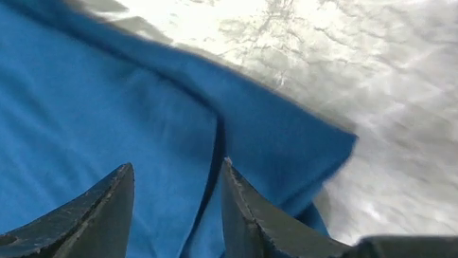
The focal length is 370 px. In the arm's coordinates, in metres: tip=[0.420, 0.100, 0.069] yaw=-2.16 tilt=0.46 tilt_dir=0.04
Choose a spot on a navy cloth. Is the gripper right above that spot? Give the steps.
Navy cloth: pixel (14, 98)
Spot straight below the gripper: (204, 122)
Error right in the image ~ -0.119 m
Error up in the image ~ -0.004 m
Image right, in the arm's axes = (cos(yaw), sin(yaw)) = (cos(-2.16), sin(-2.16)) = (-0.556, -0.831)
Image up, in the arm's axes = (-sin(yaw), cos(yaw)) = (0.831, -0.556)
Move = error right * image right + error up * image up = -0.119 * (-0.556, -0.831) + (-0.004) * (0.831, -0.556) = (0.063, 0.101) m
New position = tip + move = (0.420, 0.100) + (0.063, 0.101) = (0.483, 0.201) m
Distance to move = sqrt(0.063**2 + 0.101**2) = 0.119 m
Lined up (within 0.02 m)? 0.119 >= 0.02, so no
